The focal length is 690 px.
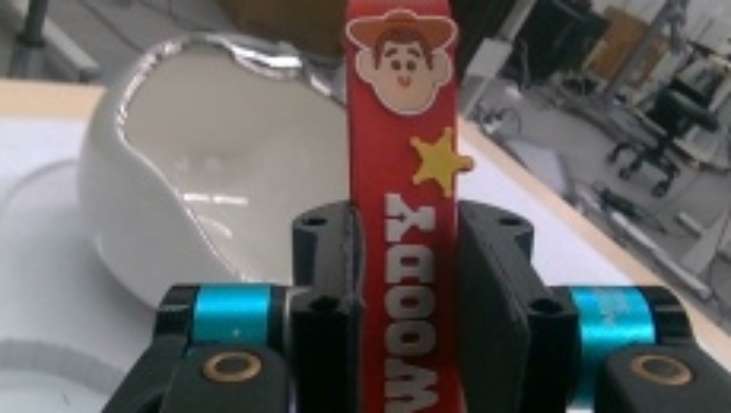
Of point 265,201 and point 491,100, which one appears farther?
point 491,100

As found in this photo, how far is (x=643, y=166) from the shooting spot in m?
3.743

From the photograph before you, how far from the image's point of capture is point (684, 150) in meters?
3.689

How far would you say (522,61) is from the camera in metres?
4.044

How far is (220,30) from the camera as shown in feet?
8.403

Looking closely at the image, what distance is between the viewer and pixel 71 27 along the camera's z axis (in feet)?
6.570

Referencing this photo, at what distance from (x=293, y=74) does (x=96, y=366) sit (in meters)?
0.155

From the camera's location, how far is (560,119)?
12.627 feet

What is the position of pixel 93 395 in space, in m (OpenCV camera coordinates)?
(-0.106, 0.073, 0.260)

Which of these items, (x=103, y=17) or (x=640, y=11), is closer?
(x=103, y=17)

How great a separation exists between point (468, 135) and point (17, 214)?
1.794ft

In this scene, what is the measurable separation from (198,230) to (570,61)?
169.65 inches

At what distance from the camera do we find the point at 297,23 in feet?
8.965

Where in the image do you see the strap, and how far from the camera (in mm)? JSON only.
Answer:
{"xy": [402, 271], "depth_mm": 104}

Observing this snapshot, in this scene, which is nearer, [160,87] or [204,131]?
[160,87]

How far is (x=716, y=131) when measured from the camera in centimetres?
346.3

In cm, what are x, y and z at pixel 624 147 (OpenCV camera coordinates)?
(138.4, -31.0, 376.4)

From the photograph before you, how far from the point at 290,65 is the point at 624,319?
0.257 metres
